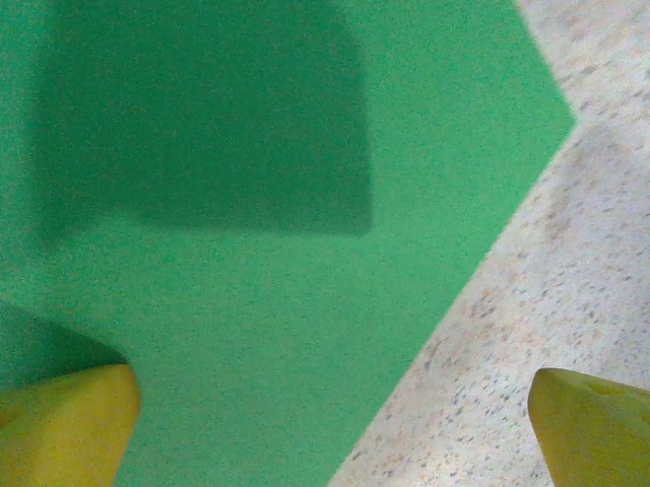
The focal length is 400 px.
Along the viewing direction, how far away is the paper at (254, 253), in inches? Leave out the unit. 3.8
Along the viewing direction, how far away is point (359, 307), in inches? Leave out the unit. 4.7
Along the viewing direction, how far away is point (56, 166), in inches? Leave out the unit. 2.9
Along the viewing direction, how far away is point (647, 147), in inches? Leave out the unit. 6.4
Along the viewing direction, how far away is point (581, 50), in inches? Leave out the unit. 5.0
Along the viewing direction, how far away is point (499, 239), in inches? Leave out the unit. 5.4
